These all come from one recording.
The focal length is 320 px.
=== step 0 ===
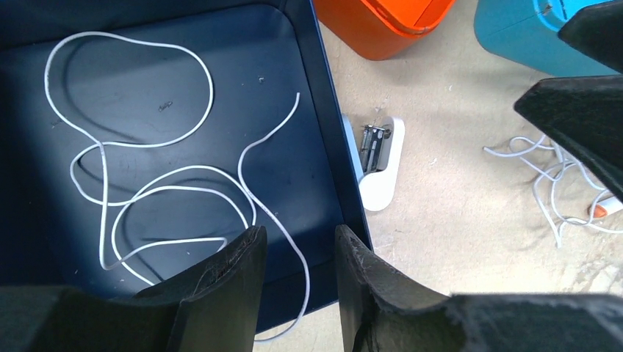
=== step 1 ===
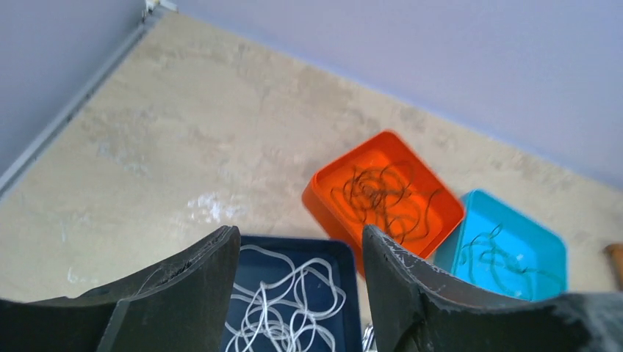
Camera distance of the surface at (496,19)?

Somewhere near 0.492 m.

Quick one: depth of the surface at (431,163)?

Estimated at 0.587 m.

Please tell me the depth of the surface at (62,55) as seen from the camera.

I'd estimate 0.433 m.

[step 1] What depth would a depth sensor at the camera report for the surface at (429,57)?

Somewhere near 0.568 m.

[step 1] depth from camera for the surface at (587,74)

Estimated at 0.533 m.

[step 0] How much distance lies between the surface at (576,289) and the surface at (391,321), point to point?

It comes to 0.359 m.

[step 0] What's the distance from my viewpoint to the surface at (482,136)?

Roughly 0.257 m.

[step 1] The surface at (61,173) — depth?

Looks like 0.390 m.

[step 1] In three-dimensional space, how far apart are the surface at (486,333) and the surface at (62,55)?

My estimate is 0.575 m.

